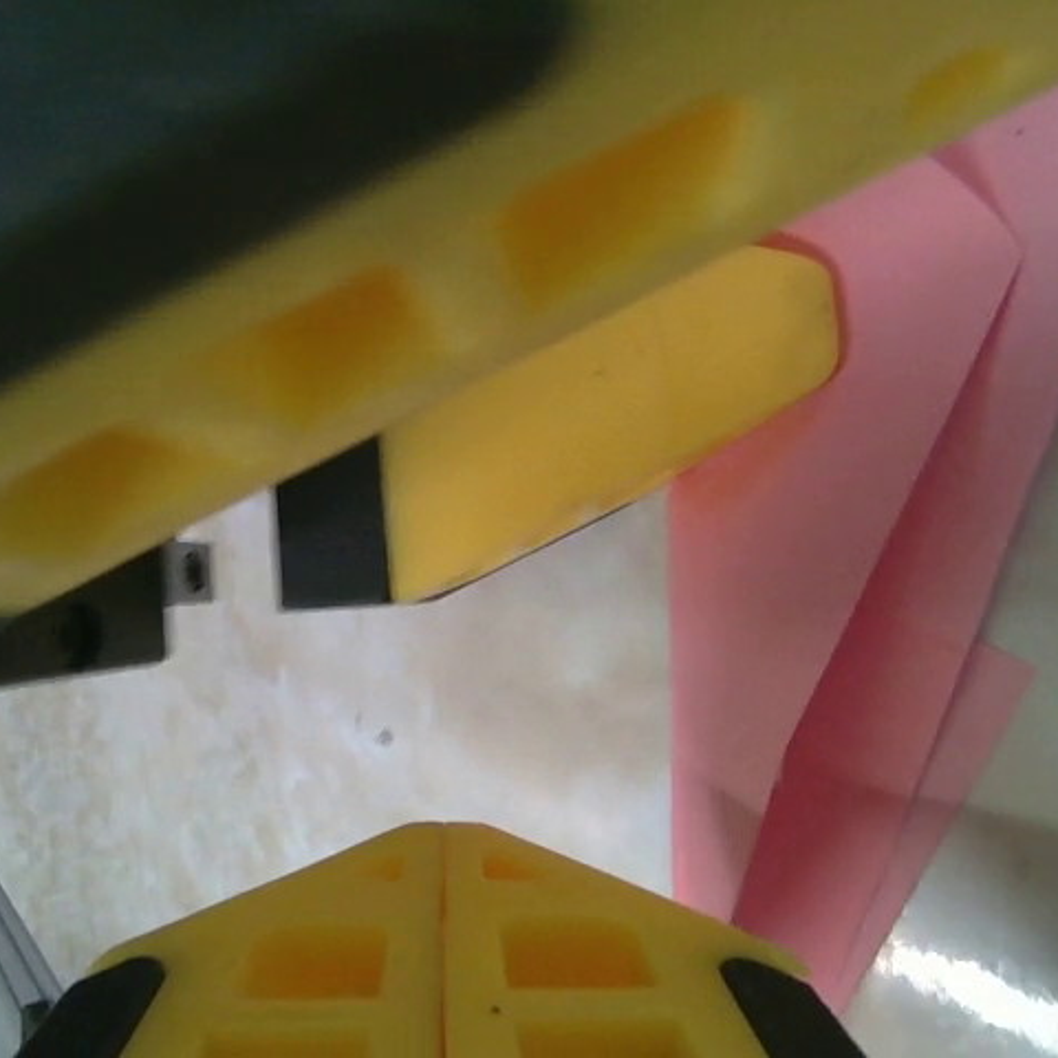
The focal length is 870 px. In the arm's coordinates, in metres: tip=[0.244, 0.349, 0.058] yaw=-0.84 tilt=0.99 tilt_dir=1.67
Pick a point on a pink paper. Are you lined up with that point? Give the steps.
Pink paper: at (779, 530)
Where the gripper would land, going straight down: (698, 800)
Offset right in the image ~ 0.015 m
Offset up in the image ~ 0.038 m
Image right, in the arm's axes = (cos(yaw), sin(yaw)) = (cos(-0.84), sin(-0.84)) = (0.667, -0.745)
Image up, in the arm's axes = (-sin(yaw), cos(yaw)) = (0.745, 0.667)
Move = offset right * image right + offset up * image up = 0.015 * (0.667, -0.745) + 0.038 * (0.745, 0.667) = (0.038, 0.014) m
Target = tip + move = (0.244, 0.349) + (0.038, 0.014) = (0.282, 0.363) m
Distance to move = sqrt(0.038**2 + 0.014**2) = 0.040 m
Lined up (within 0.02 m)? 0.040 >= 0.02, so no
